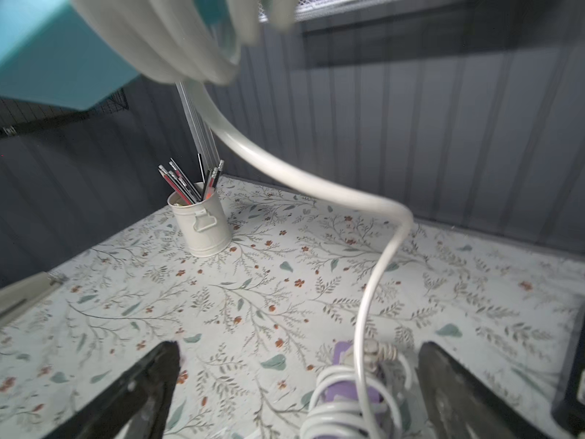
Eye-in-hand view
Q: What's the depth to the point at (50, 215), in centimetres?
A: 58 cm.
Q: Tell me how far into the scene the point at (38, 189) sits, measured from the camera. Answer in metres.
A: Close to 0.56 m.
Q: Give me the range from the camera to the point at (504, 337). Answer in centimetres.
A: Approximately 29 cm.
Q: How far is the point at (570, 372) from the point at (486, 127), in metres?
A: That's roughly 0.32 m.
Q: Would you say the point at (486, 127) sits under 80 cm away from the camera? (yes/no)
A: Yes
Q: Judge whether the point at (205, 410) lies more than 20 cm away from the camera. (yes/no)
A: Yes
